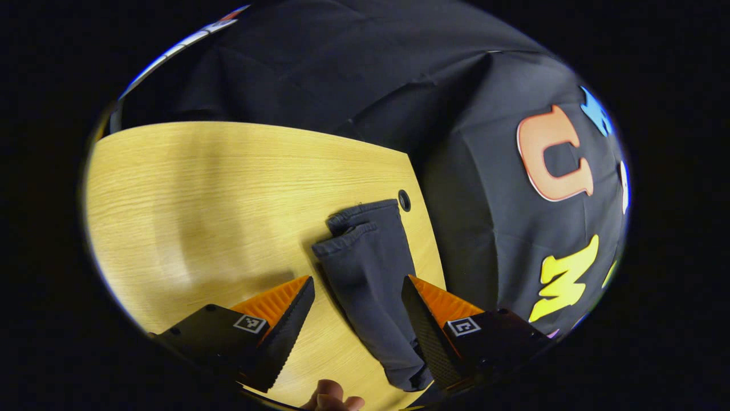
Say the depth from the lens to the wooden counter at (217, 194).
The estimated depth of the wooden counter at (217, 194) from the camera is 127 mm.
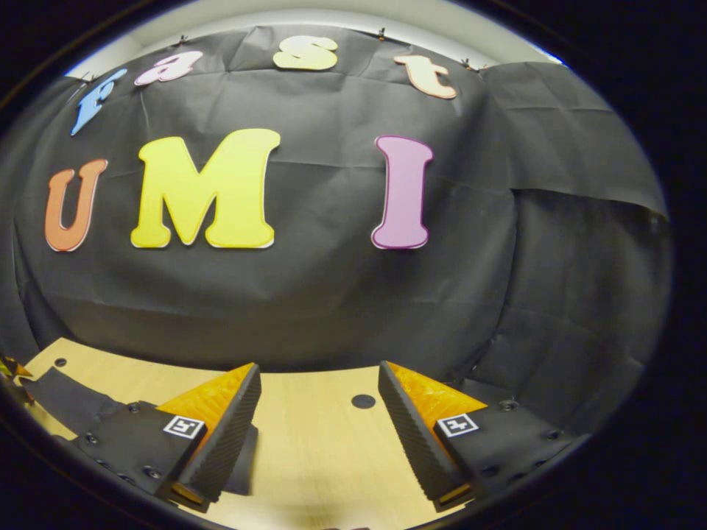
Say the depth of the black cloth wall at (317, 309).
The estimated depth of the black cloth wall at (317, 309) from the camera is 564 mm.
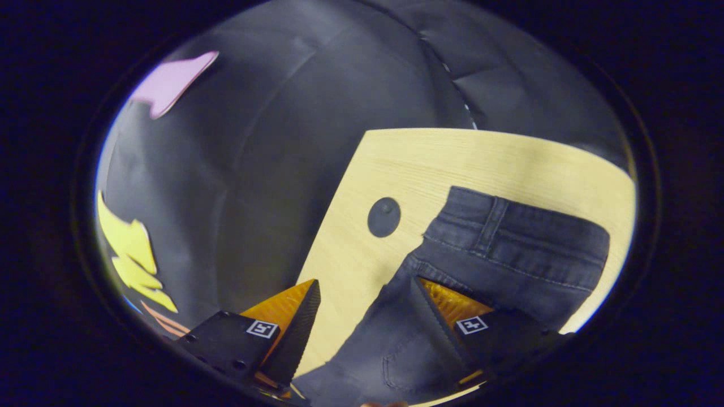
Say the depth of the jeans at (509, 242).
The estimated depth of the jeans at (509, 242) from the camera is 90 mm.
